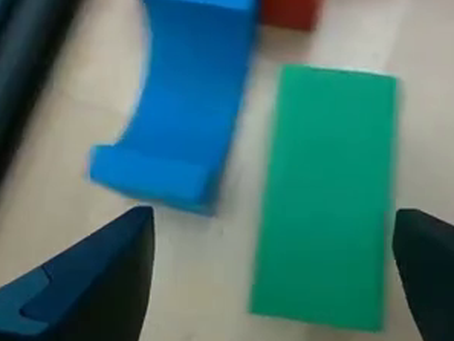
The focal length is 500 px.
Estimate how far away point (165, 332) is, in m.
0.130
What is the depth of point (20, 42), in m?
0.137
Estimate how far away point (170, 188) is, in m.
0.109
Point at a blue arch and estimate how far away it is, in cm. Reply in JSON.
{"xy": [162, 164], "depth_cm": 11.2}
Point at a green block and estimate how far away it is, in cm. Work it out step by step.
Position in the image: (320, 274)
Edges: (315, 322), (343, 71)
Size in pixels = sqrt((343 - 315)^2 + (322 - 71)^2) = 253 px
Real size: about 5.4 cm
Distance from the camera = focal length * real size / size in pixels = 500 * 5.4 / 253 = 10.7 cm
